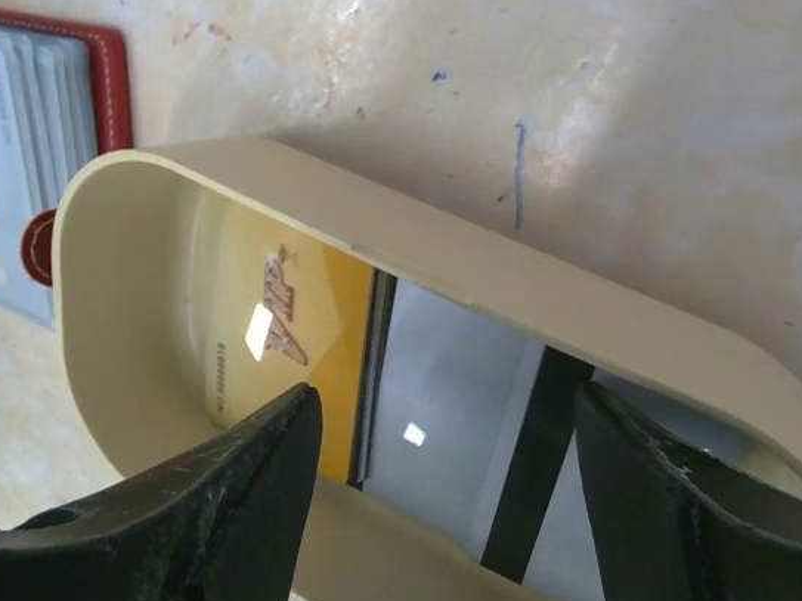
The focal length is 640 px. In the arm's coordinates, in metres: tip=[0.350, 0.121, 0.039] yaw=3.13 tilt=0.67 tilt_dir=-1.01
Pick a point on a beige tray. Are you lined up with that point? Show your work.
Beige tray: at (141, 192)
Where the gripper would land if it went straight down: (469, 374)
Error right in the picture ≈ -0.083 m
Error up in the picture ≈ 0.043 m
Picture right, in the arm's axes = (cos(yaw), sin(yaw)) = (cos(3.13), sin(3.13)) = (-1.000, 0.012)
Picture up, in the arm's axes = (-sin(yaw), cos(yaw)) = (-0.012, -1.000)
Move = error right × picture right + error up × picture up = -0.083 × (-1.000, 0.012) + 0.043 × (-0.012, -1.000) = (0.082, -0.044) m
Goal = tip + move = (0.350, 0.121) + (0.082, -0.044) = (0.432, 0.077) m
Length of the move = √(0.082² + (-0.044)²) = 0.093 m
Lined up (within 0.02 m)? 0.093 ≥ 0.02, so no
